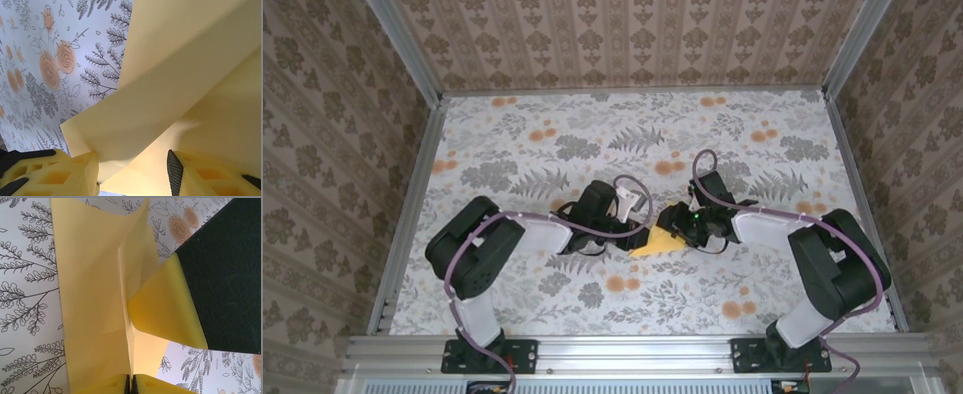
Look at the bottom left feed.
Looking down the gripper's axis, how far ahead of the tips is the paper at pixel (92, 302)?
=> 4.4 cm
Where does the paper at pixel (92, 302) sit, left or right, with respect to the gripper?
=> left
